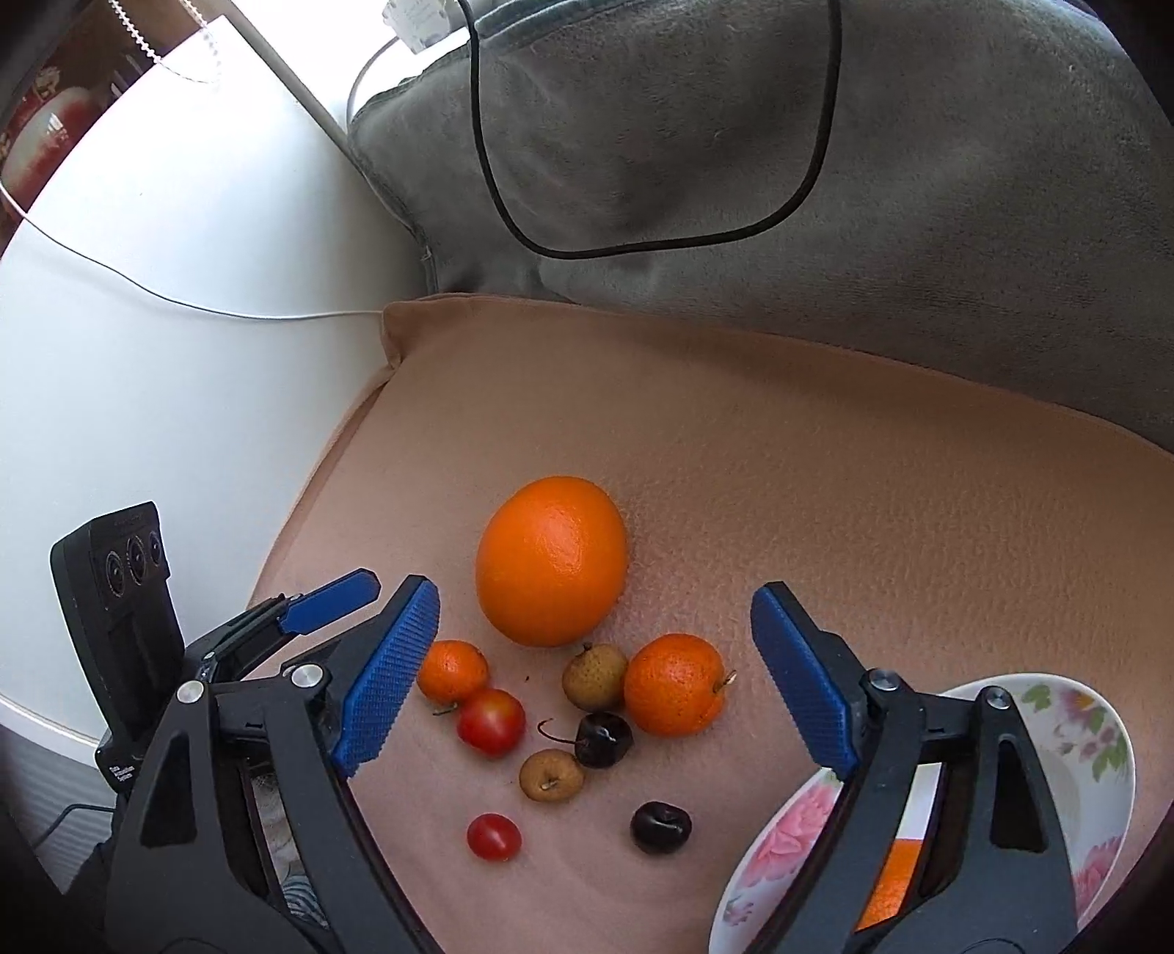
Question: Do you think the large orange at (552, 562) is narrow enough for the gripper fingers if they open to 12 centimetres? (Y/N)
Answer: Y

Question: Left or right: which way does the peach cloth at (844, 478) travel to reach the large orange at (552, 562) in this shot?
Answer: left

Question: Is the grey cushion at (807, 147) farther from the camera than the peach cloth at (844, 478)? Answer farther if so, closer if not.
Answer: closer

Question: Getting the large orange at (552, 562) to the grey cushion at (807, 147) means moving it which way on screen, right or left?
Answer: right

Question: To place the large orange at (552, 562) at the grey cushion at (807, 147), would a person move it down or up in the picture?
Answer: up

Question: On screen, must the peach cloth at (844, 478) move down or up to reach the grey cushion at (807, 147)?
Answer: up

